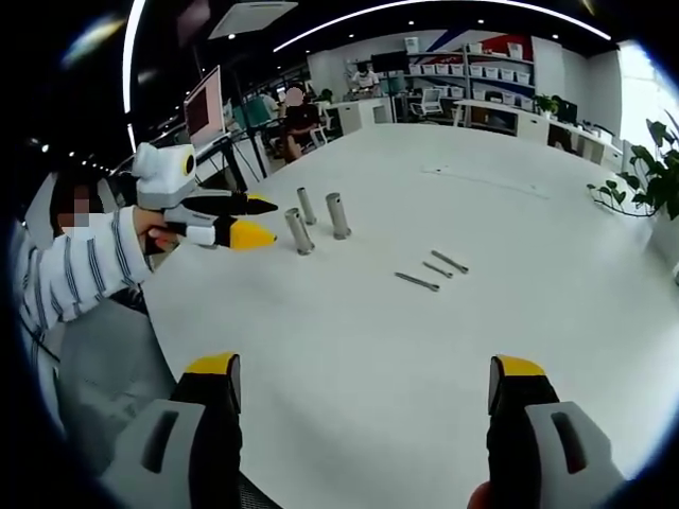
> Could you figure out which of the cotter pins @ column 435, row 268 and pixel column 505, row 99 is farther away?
Pixel column 505, row 99 is farther.
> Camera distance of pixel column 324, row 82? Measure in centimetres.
Looks like 429 centimetres.
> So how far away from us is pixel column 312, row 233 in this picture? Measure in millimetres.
Roughly 344 millimetres.
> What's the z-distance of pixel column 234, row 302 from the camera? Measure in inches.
That's 10 inches.
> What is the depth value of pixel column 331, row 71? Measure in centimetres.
It's roughly 411 centimetres from the lens.
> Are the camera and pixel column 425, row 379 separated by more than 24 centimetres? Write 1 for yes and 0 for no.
0
